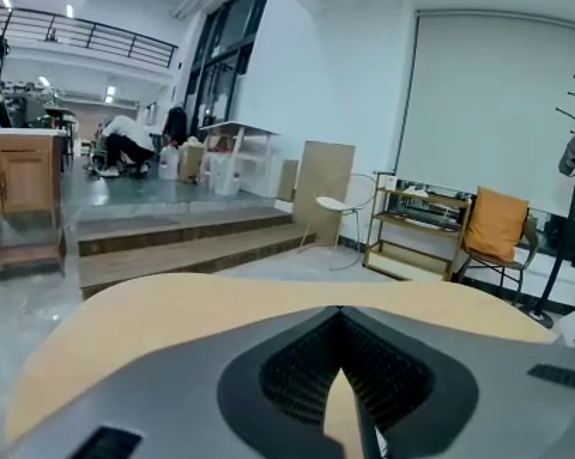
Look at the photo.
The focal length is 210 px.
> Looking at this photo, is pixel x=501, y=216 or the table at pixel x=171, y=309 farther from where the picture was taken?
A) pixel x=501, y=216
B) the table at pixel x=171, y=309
A)
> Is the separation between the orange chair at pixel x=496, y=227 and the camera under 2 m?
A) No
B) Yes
B)
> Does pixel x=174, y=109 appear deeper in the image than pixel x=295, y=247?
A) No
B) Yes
B)
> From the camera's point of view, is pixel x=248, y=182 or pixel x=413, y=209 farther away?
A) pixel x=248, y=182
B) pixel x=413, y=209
A)
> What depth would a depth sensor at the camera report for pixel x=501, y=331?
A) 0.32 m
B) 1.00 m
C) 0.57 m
A)
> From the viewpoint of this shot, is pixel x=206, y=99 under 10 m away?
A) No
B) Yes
B)
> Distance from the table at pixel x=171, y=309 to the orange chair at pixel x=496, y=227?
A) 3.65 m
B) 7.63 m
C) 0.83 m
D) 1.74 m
D)
